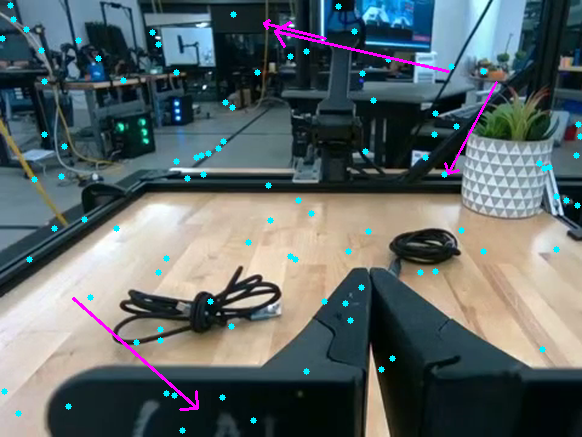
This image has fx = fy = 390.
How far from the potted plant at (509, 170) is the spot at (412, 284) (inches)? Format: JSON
{"result_in": 11.6}

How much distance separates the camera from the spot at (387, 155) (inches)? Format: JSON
{"result_in": 43.9}

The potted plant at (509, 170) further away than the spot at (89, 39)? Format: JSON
{"result": false}

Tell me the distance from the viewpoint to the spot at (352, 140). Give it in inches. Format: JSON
{"result_in": 28.5}

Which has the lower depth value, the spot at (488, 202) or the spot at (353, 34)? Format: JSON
{"result": "spot at (488, 202)"}

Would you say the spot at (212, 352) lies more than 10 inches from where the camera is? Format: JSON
{"result": true}

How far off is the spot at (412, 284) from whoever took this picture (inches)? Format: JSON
{"result_in": 17.4}

